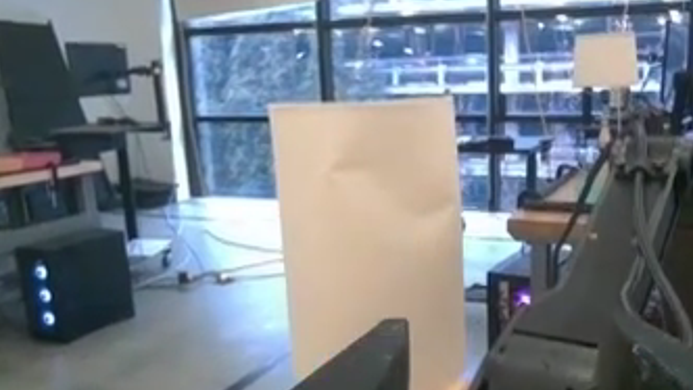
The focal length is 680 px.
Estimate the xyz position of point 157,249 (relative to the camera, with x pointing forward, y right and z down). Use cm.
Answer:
(502.9, -130.9, 39.2)

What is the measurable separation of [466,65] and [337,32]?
1.058 metres

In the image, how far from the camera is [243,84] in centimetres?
573.0

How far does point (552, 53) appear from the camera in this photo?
4.649 metres

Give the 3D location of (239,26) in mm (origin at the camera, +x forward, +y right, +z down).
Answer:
(5679, -829, -1347)

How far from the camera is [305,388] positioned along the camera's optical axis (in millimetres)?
79

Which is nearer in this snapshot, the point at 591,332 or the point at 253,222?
the point at 591,332

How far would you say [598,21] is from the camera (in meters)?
4.496

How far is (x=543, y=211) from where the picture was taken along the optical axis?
2093mm

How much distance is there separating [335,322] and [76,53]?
4.838 metres

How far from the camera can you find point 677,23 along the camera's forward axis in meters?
4.265

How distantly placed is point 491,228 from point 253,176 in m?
2.074

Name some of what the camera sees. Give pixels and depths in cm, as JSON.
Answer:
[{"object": "tall white cylinder", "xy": [368, 234], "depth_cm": 53.9}]

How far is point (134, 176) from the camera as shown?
5613 millimetres

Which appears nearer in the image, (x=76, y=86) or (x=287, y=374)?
(x=287, y=374)

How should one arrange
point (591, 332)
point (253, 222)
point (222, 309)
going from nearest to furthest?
point (591, 332) < point (222, 309) < point (253, 222)

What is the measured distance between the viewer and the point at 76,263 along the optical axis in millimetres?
3717

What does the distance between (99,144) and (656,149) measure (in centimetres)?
463.3
